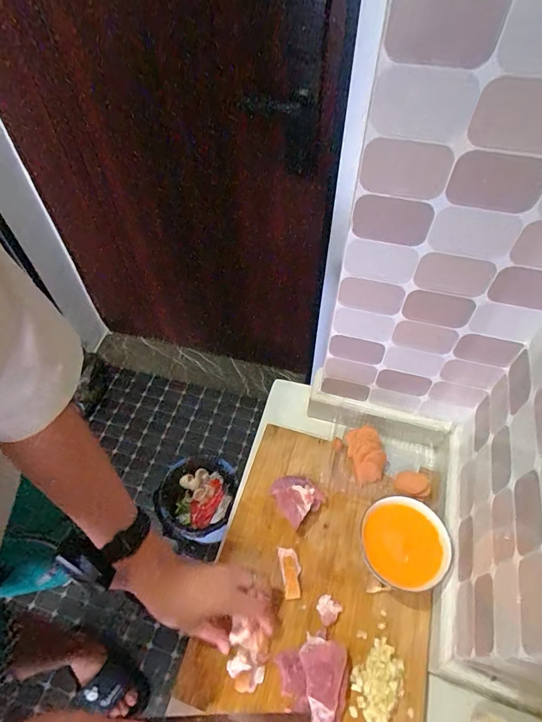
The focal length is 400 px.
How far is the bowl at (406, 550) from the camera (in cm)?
53.1
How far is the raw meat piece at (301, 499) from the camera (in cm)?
57.8
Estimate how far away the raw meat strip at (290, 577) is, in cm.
53.1
